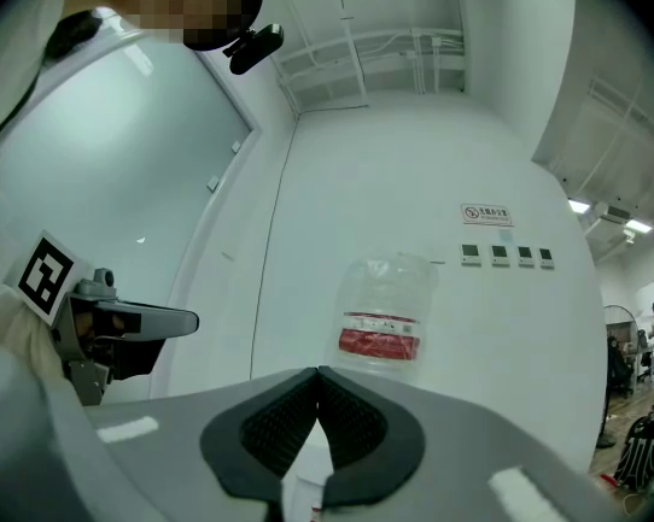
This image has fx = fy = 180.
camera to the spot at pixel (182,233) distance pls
about 28.8 inches
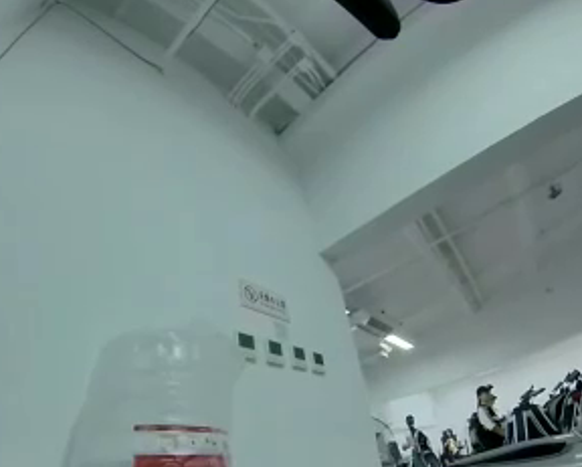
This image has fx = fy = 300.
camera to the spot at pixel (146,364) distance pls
about 16.3 inches
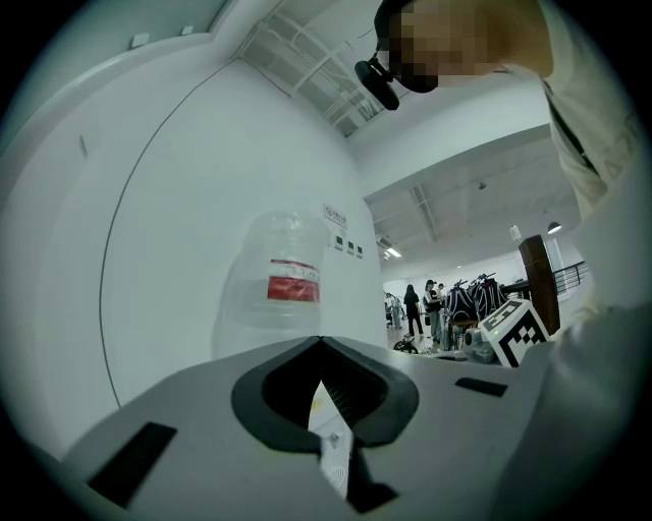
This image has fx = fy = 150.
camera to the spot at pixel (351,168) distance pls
about 67.6 inches
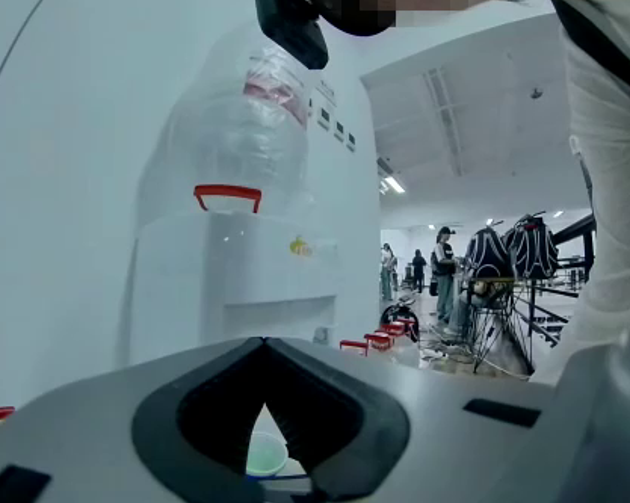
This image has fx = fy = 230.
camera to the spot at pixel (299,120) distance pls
about 16.1 inches
